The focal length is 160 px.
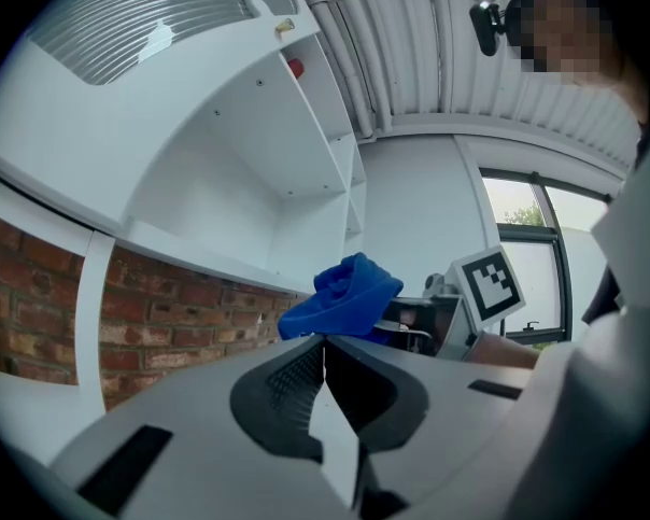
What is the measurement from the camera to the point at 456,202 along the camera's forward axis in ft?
3.07

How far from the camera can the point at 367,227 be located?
112.8cm

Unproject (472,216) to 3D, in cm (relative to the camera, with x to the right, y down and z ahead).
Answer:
(102.3, -29.2, 87.2)

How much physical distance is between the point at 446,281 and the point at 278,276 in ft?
0.64

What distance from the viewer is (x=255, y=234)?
0.46 m

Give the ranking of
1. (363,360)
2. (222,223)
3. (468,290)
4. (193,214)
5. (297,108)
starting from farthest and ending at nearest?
(222,223) > (193,214) > (297,108) > (468,290) > (363,360)

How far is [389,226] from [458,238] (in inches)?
18.98

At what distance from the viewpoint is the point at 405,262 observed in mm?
980

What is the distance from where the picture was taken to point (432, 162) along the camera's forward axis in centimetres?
107.2

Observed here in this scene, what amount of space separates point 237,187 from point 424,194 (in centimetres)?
120.6

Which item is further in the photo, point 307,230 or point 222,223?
point 307,230

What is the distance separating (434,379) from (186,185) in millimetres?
446

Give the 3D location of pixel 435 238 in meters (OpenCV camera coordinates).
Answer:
(0.725, -0.139, 0.944)

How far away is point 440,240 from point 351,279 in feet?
3.51

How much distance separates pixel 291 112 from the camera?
0.25m

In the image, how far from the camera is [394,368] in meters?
0.06

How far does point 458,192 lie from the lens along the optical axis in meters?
0.94

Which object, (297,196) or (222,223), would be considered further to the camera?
(297,196)

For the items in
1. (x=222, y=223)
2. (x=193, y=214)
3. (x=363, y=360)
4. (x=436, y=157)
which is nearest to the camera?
(x=363, y=360)

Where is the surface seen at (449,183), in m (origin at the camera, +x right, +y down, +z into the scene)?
(0.944, -0.576, 0.984)

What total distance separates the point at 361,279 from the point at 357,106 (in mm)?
1306

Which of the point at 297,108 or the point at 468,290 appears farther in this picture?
the point at 297,108

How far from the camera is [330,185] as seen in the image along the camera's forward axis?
0.46m
